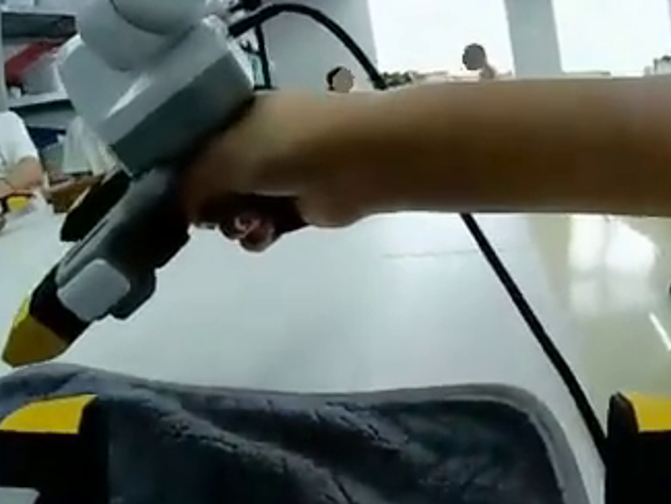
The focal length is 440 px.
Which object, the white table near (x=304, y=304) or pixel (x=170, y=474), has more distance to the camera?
The white table near (x=304, y=304).
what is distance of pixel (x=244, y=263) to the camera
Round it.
Roughly 39 cm from the viewpoint.
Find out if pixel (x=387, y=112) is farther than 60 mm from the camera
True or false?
true
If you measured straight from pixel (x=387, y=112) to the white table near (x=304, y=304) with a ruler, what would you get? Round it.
About 18 cm apart.
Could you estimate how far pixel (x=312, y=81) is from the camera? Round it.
That's 465 cm.
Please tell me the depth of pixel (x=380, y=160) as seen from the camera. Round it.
Close to 14 cm.
